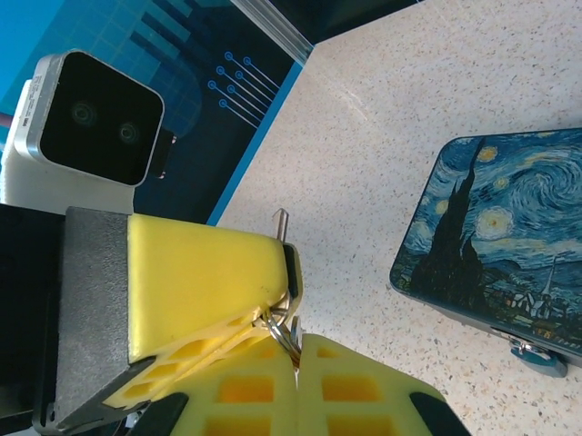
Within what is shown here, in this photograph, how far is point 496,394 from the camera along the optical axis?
0.800 ft

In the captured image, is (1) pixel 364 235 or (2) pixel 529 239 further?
(1) pixel 364 235

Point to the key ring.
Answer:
(283, 328)

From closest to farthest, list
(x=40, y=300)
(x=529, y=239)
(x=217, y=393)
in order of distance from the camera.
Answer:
(x=217, y=393), (x=40, y=300), (x=529, y=239)

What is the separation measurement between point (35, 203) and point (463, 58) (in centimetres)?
45.3

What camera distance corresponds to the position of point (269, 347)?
83mm

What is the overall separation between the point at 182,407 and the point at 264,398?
0.017 m

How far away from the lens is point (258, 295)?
84 millimetres

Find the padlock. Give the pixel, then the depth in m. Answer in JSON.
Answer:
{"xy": [537, 357], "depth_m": 0.212}

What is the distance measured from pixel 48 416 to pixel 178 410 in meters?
0.066

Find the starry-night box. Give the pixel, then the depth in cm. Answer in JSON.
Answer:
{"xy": [496, 231], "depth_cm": 21.9}

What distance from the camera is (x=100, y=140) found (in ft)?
0.446

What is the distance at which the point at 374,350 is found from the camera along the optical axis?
1.086 ft

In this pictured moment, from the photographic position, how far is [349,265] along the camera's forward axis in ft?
1.321

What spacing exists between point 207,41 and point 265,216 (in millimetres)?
412

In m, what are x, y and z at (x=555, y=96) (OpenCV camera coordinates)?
(0.232, -0.110, 0.310)

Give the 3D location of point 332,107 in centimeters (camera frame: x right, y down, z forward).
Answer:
(6.7, -19.0, 59.3)

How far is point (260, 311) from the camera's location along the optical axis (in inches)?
3.35

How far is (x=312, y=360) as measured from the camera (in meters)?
0.076

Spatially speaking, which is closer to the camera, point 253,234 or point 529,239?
point 253,234
